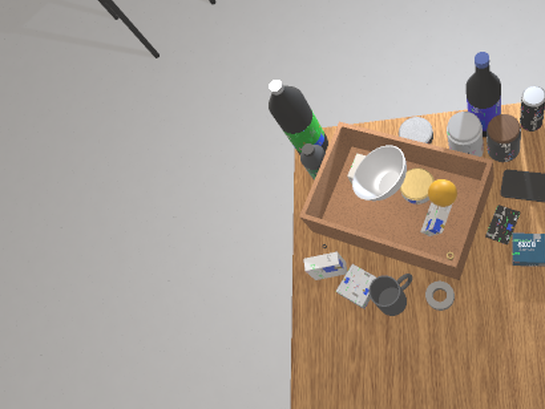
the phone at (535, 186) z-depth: 1.42 metres.
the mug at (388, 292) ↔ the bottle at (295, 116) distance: 0.47 metres.
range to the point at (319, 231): 1.54 metres.
